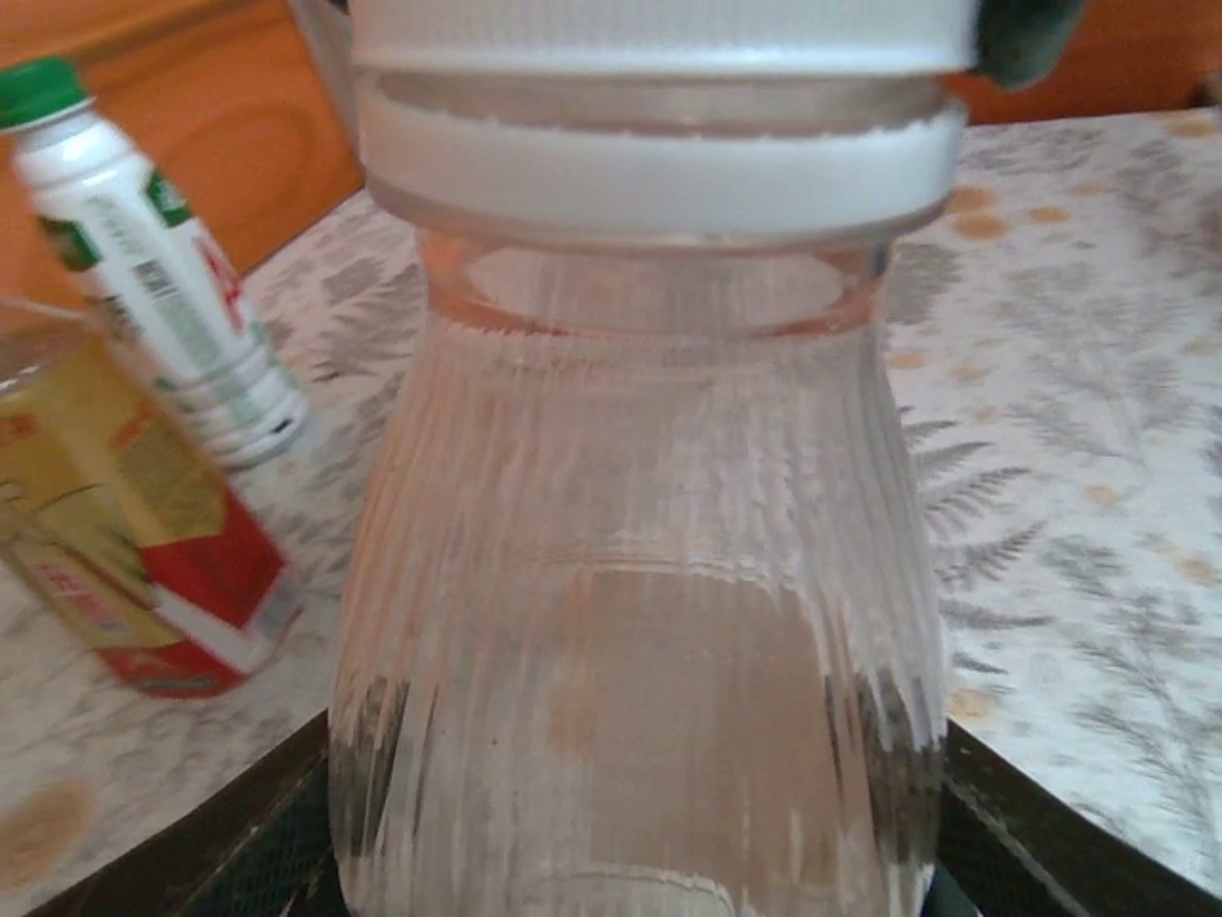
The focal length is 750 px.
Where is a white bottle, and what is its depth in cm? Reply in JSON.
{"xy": [163, 287], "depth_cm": 34.6}
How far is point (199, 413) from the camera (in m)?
0.38
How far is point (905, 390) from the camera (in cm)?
34.2
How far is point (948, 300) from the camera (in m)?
0.39
